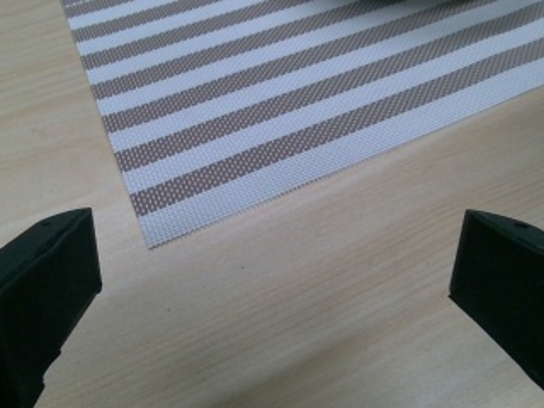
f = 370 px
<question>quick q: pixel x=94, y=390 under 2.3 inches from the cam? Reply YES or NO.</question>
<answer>NO.</answer>
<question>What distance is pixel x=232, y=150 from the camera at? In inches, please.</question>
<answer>About 6.4 inches.</answer>
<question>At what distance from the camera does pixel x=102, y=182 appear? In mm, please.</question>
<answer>About 152 millimeters.</answer>
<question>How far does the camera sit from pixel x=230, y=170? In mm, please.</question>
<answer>About 158 millimeters.</answer>
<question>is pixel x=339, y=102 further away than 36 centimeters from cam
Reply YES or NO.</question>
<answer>NO.</answer>
